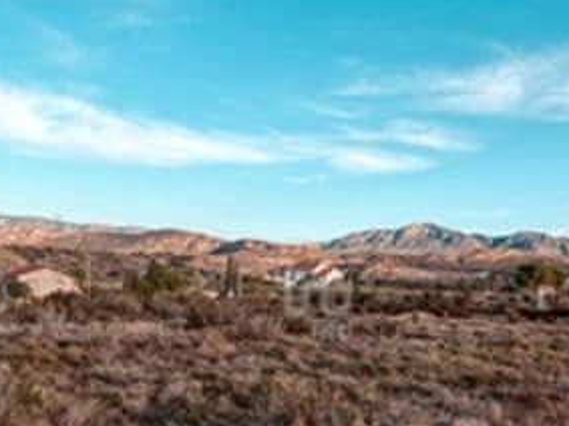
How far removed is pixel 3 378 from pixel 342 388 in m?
6.29

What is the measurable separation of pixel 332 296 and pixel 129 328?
22.6 metres

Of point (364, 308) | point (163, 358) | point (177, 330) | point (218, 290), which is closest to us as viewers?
point (163, 358)

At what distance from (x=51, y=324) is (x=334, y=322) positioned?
10.7 meters

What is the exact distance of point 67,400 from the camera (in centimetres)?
1084

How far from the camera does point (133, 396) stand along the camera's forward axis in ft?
38.7

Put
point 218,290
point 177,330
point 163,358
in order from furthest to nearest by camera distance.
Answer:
point 218,290 → point 177,330 → point 163,358

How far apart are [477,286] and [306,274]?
56.1 feet

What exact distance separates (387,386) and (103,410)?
595 cm

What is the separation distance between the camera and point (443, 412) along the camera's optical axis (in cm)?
1120

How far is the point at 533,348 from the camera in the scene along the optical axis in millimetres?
20233

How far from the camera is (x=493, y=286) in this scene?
62.7 m

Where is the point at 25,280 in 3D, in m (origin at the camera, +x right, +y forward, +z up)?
(-18.61, 48.96, -5.12)

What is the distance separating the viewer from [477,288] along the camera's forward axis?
60.7 m

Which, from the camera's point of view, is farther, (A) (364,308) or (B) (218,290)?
(B) (218,290)

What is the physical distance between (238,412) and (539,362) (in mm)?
9680

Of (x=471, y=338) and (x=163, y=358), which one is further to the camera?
(x=471, y=338)

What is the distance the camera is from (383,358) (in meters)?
16.9

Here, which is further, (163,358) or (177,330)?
(177,330)

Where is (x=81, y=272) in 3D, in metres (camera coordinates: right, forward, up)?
(-19.13, 64.19, -5.96)

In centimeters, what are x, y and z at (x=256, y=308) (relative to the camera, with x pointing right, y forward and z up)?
(-122, 2958, -437)

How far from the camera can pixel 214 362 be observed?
1641 cm

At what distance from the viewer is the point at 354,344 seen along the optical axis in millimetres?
20228
